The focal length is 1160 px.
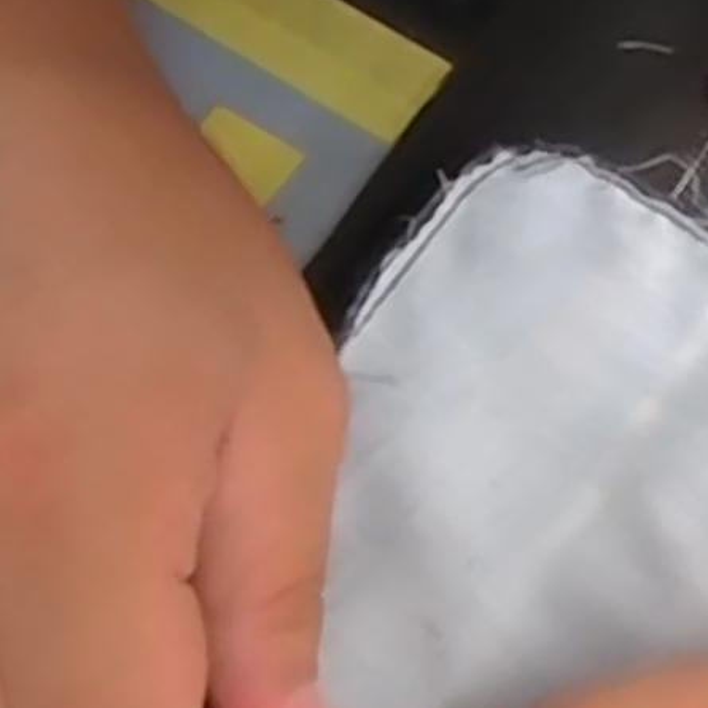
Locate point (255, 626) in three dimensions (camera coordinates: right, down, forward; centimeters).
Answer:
(-1.6, 4.3, 18.2)

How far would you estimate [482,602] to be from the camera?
208 mm

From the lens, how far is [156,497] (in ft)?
0.498

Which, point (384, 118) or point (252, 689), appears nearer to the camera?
point (252, 689)

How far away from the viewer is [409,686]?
0.658 ft

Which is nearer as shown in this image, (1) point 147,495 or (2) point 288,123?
(1) point 147,495

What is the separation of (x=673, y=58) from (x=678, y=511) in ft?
0.375

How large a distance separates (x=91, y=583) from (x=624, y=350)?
12.6 centimetres

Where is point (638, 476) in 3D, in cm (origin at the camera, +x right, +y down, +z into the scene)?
(5.5, 2.4, 22.4)

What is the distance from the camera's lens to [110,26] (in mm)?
206

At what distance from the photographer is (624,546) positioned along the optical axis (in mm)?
216

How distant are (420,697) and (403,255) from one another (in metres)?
0.085

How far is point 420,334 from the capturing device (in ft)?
0.759

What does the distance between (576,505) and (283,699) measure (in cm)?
7.1

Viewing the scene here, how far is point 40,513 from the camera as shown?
5.77 inches

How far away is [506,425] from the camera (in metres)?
0.228

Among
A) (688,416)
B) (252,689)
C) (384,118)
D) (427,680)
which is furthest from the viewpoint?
(384,118)

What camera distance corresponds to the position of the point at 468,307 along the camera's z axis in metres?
0.234

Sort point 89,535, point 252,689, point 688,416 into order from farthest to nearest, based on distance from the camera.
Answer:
point 688,416
point 252,689
point 89,535

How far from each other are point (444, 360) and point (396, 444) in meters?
0.021

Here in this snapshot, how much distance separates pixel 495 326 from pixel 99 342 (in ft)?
0.334

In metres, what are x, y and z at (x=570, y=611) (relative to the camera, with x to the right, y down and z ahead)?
(0.040, 0.047, 0.209)
